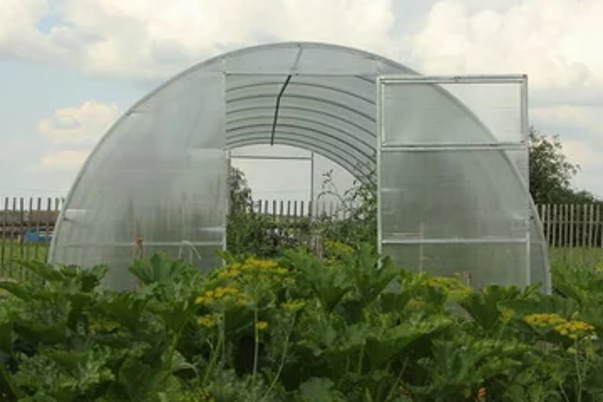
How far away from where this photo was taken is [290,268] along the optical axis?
167 inches

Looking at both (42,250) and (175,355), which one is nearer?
(175,355)

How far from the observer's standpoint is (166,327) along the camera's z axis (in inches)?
127

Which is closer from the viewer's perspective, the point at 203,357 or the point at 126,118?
the point at 203,357

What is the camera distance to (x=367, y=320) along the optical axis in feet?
11.1

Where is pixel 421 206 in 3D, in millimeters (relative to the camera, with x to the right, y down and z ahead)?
(1094, 54, 8981)

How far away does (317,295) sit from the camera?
3583 millimetres

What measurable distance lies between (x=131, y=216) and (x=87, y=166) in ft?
2.11

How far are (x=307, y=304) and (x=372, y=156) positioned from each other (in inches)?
351

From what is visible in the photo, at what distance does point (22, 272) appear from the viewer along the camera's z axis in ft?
40.9

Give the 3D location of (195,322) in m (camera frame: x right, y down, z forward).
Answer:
(-0.36, 0.41, 3.33)

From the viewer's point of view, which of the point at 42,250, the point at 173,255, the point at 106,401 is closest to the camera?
the point at 106,401

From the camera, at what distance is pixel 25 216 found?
14809 mm

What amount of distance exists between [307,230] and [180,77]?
4.30 metres

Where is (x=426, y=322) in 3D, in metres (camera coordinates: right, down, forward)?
(0.42, 0.40, 3.27)

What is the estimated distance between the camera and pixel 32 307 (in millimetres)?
3217

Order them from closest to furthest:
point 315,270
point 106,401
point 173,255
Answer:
1. point 106,401
2. point 315,270
3. point 173,255

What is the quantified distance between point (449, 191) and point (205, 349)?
5.86 m

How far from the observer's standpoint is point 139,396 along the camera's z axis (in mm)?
3013

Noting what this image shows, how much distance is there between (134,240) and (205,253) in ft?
2.19

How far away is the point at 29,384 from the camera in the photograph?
2.91 meters

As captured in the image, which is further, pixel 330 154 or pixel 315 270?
pixel 330 154

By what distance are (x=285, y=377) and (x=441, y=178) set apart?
583 cm
